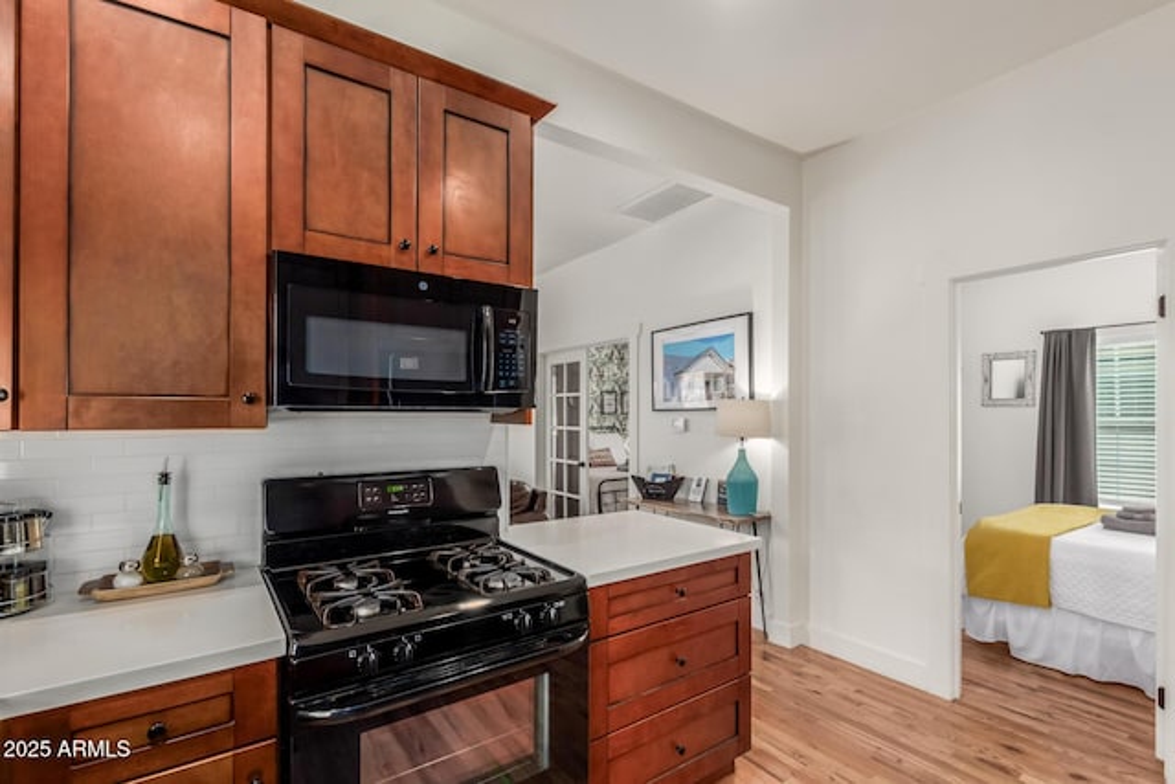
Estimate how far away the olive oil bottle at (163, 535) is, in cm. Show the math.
Opposite edges: (167, 465), (144, 582)
True size ≈ 33.3 cm
Size in the image = √((167 − 144)² + (582 − 465)²) = 119 px
Focal length ≈ 580 px
Distance = focal length × true size / size in the image = 580 × 33.3 / 119 = 162.3 cm
